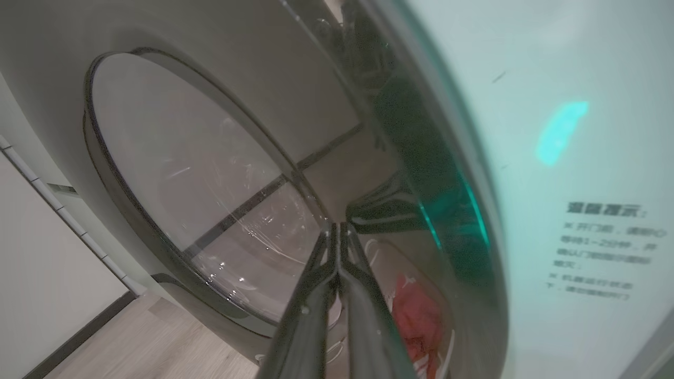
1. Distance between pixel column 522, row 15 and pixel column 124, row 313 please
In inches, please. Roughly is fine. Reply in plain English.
The estimated distance from pixel column 124, row 313 to pixel column 522, row 15 is 50 in.
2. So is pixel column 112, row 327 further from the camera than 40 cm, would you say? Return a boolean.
true
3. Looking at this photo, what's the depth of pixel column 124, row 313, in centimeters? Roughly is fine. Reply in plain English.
Pixel column 124, row 313 sits 92 cm from the camera.
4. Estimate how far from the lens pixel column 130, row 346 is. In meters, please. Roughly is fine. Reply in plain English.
The camera is separated from pixel column 130, row 346 by 0.79 m.
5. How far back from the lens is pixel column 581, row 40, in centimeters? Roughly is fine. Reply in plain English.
In this image, the depth of pixel column 581, row 40 is roughly 8 cm.
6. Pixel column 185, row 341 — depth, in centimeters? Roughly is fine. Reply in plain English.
Looking through the camera, pixel column 185, row 341 is about 76 cm away.
